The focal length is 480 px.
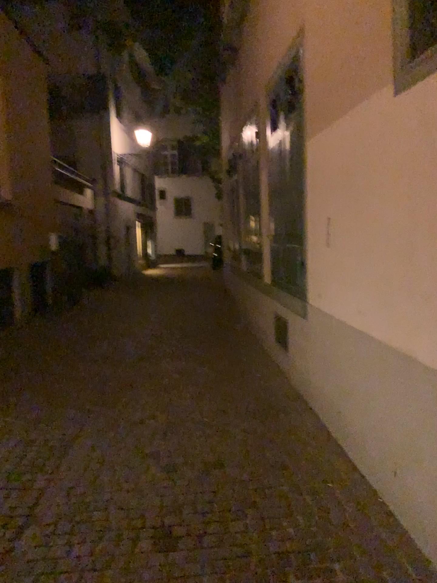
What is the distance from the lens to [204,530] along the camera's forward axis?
96.6 inches

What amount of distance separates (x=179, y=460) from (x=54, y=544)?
0.98m

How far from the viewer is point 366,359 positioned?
8.76 ft

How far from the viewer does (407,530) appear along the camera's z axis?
2299mm

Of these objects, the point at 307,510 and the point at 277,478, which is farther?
the point at 277,478

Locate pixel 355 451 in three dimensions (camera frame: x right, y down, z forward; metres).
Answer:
(0.84, 1.01, 2.95)

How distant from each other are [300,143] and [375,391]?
223cm

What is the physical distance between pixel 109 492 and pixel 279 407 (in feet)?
5.43

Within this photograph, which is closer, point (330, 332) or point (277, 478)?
point (277, 478)

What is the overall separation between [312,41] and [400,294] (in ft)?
6.94

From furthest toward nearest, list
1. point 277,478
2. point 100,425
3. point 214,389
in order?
point 214,389 → point 100,425 → point 277,478

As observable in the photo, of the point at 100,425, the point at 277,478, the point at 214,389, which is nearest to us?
the point at 277,478

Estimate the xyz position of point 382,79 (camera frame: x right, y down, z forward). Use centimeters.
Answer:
(78, -98, 231)

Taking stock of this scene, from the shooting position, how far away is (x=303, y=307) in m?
4.36

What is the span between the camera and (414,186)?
6.76 feet

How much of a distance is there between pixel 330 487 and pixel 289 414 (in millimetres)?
1118

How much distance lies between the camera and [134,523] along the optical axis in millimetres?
2547

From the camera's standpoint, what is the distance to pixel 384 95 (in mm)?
2309

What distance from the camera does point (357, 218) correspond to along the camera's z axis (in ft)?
8.87

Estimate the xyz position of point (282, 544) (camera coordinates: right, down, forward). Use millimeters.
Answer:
(310, 1239, 2318)

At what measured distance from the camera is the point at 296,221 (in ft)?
14.1

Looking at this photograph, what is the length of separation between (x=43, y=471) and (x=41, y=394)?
4.94 feet
